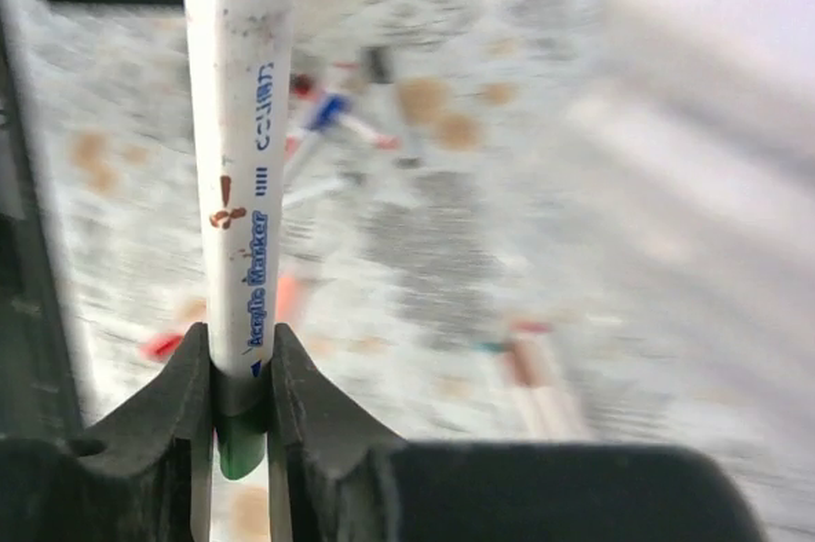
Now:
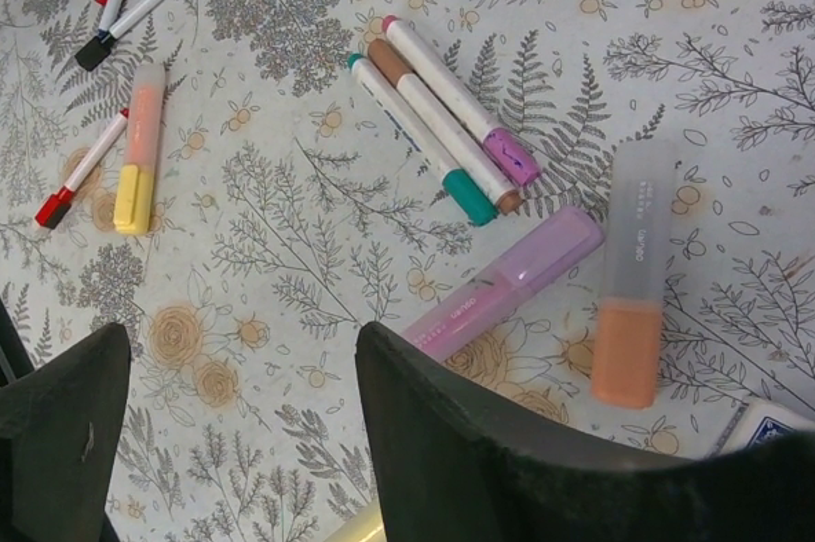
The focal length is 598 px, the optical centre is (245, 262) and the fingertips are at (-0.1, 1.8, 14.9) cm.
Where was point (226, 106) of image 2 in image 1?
[363, 327]
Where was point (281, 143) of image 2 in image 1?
[405, 388]
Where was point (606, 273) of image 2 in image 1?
out of view
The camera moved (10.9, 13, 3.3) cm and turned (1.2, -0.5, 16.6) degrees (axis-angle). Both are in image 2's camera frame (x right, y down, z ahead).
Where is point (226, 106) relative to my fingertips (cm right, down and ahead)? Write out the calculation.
Match in image 1: (363, 327)
Lens distortion: small
Without the rotation = (363, 327) rotated by (-1.2, 0.5, -16.6) degrees = (384, 302)
Shift in y = 302 - 106 = 196 px
Pixels from centre = 302 - 262 = 40 px
Depth = (focal length * move down - pixels from centre * move ahead) / shift = (598 * 13 - 40 * 3.3) / 196 = (7774 - 132) / 196 = 7642 / 196 = 39.0 cm
Right of the camera = (x - centre x) * depth / focal length = (226 - 245) * 39.0 / 598 = -1.2 cm
Down from the camera = (y - centre y) * depth / focal length = (106 - 262) * 39.0 / 598 = -10.2 cm
Offset = (right, down, depth) - fingertips = (-1.2, -10.2, 39.0) - (-0.1, 1.8, 14.9) = (-1.1, -12.0, 24.1) cm
Between the fingers? no
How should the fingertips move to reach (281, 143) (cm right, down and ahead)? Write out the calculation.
Match in image 1: (405, 388)
Lens distortion: small
Without the rotation = (405, 388) rotated by (-1.2, 0.5, -16.6) degrees = (443, 349)
Shift in y = 349 - 143 = 206 px
Pixels from centre = 349 - 262 = 87 px
Depth = (focal length * move down - pixels from centre * move ahead) / shift = (598 * 13 - 87 * 3.3) / 206 = (7774 - 287.1) / 206 = 7486.9 / 206 = 36.3 cm
Right of the camera = (x - centre x) * depth / focal length = (281 - 245) * 36.3 / 598 = 2.2 cm
Down from the camera = (y - centre y) * depth / focal length = (143 - 262) * 36.3 / 598 = -7.2 cm
Offset = (right, down, depth) - fingertips = (2.2, -7.2, 36.3) - (-0.1, 1.8, 14.9) = (2.3, -9.0, 21.4) cm
Between the fingers? no
